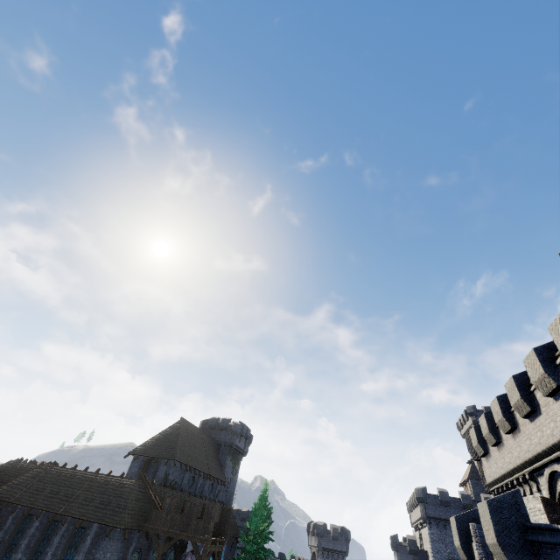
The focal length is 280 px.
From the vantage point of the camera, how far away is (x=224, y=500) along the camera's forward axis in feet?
145

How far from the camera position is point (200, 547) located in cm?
3253

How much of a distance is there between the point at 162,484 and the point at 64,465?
10180mm

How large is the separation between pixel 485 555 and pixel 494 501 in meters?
5.59

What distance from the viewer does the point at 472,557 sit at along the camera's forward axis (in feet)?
46.3

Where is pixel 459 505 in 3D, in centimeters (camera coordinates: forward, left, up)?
(4228, -2715, -3402)

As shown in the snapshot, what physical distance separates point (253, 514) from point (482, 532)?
36.8 meters

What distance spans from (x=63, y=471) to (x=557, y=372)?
40444mm

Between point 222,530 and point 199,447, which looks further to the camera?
point 199,447

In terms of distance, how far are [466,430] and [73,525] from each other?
66.3 meters

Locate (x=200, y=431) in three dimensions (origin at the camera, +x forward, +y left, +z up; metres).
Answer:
(43.94, 12.43, -23.82)

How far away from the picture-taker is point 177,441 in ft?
118

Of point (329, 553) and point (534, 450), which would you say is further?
point (329, 553)

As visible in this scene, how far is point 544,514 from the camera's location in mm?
14695

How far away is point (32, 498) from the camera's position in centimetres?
2556

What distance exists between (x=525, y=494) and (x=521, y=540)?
9837 millimetres

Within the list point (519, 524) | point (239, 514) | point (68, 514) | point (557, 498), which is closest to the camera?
point (519, 524)

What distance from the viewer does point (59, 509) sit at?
2412 cm

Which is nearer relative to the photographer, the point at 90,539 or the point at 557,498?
the point at 557,498

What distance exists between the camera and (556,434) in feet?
41.7

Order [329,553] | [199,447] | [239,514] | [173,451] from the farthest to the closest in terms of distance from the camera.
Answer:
[239,514]
[329,553]
[199,447]
[173,451]

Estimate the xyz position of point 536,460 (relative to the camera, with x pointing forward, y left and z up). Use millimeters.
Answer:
(14570, -13364, -9402)

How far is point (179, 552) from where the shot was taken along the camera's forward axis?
79.6ft
